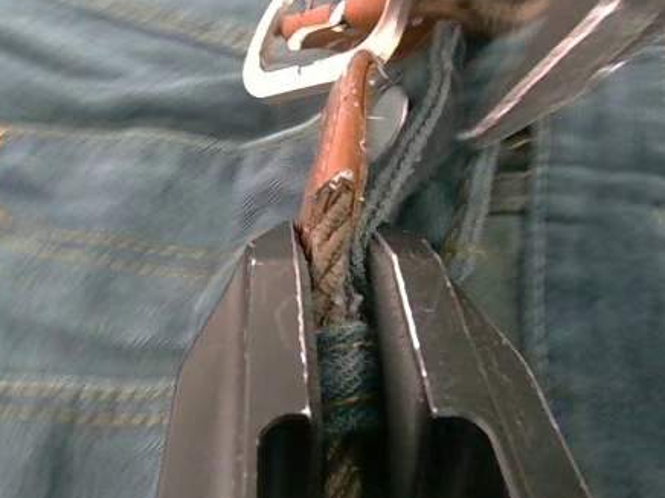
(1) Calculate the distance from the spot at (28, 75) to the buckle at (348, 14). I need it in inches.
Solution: Approximately 4.6 inches.
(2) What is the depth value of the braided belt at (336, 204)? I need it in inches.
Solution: Somewhere near 3.2 inches.
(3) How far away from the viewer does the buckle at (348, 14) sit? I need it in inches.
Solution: The depth is 5.0 inches.
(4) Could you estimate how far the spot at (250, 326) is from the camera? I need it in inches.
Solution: It's about 2.6 inches away.
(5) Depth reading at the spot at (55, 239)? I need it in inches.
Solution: It's 6.1 inches away.
